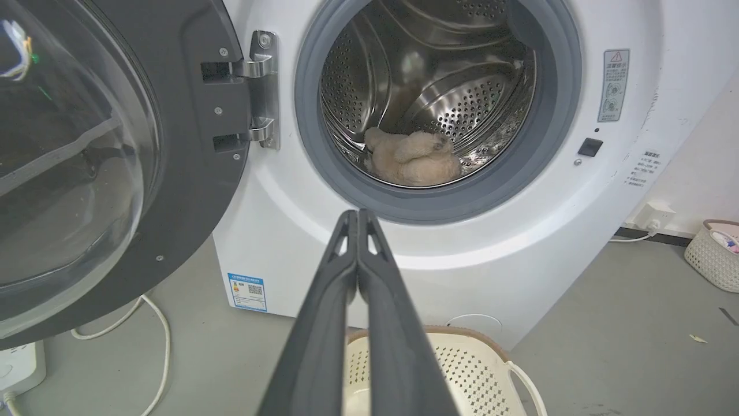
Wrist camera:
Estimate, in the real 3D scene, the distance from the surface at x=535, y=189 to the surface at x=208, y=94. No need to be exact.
42 cm
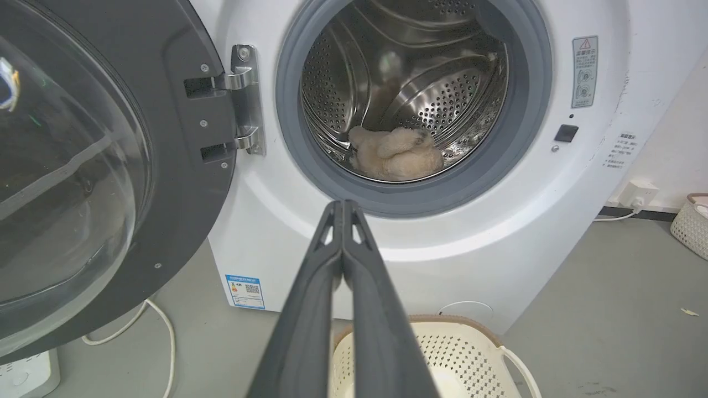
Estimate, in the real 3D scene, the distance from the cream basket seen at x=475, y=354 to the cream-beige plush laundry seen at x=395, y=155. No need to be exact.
40 cm
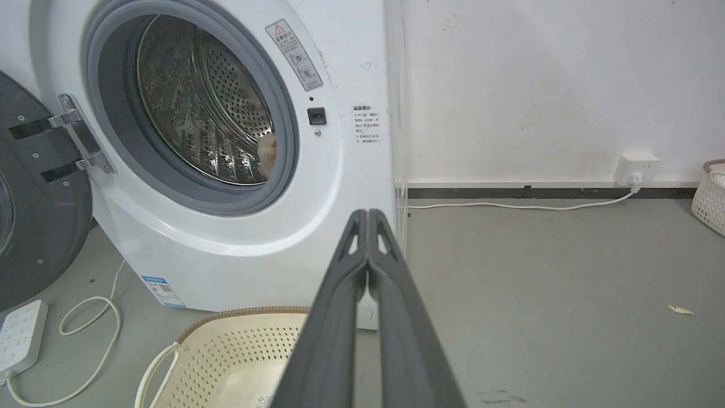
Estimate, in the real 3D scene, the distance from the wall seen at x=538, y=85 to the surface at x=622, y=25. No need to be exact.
22 cm
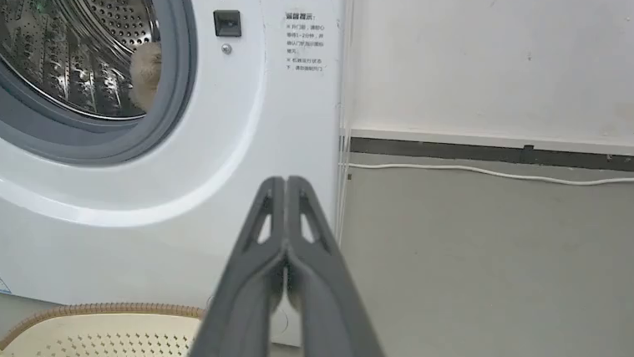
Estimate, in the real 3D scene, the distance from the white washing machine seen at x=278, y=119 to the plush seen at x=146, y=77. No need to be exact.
29 cm
